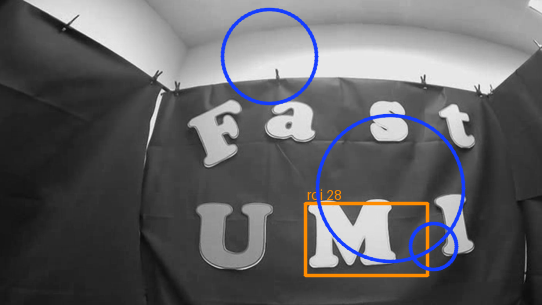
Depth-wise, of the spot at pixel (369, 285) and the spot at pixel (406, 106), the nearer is the spot at pixel (369, 285).
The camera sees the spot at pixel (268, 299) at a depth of 77.6 cm.
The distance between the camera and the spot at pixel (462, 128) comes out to 96.6 cm.
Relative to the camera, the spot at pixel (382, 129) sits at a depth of 102.8 cm.
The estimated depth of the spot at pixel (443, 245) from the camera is 74.8 cm.
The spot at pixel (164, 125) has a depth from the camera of 116.8 cm.
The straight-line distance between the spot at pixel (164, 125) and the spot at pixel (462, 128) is 145.2 cm.
